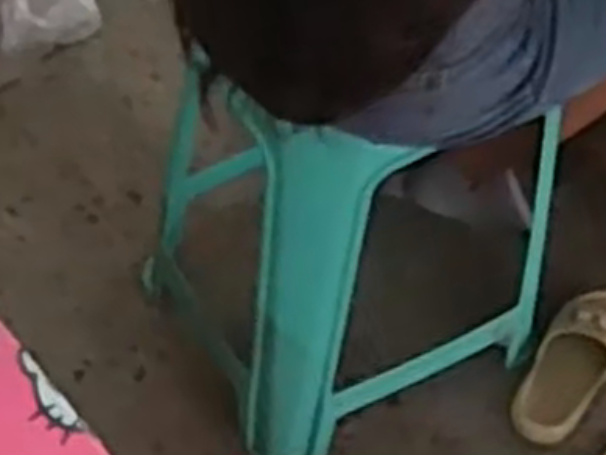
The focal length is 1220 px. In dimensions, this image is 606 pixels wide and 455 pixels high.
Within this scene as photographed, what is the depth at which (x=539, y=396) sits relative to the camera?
1633 millimetres

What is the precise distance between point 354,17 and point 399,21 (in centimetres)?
3.2

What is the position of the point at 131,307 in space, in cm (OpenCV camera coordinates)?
(-24.2, 11.3, 170.7)

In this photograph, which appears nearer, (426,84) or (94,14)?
(426,84)

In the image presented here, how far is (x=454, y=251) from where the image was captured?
1.55 m

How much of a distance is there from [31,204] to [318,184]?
75.3cm

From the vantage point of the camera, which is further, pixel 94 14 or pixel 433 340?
pixel 94 14

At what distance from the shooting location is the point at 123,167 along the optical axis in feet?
5.94

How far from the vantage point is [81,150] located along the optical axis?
72.08 inches

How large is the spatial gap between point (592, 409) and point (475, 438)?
169mm

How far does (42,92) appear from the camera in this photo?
73.14 inches

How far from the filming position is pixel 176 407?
5.359 ft

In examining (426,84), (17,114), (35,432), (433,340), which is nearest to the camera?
(35,432)

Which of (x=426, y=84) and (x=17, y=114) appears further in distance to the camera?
(x=17, y=114)

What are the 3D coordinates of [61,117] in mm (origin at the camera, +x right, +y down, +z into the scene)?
(-369, -168, 1852)

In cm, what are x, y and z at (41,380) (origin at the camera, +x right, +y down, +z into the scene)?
(-14.6, 8.5, 66.8)

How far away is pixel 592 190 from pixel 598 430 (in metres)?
0.38

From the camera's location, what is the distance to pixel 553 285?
75.13 inches

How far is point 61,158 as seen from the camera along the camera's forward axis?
1834mm

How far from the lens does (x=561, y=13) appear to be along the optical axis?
104.4cm

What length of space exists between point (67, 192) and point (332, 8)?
1.01m

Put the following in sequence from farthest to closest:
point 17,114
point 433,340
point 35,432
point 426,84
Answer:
point 17,114 → point 433,340 → point 426,84 → point 35,432

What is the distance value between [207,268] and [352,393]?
0.27 m
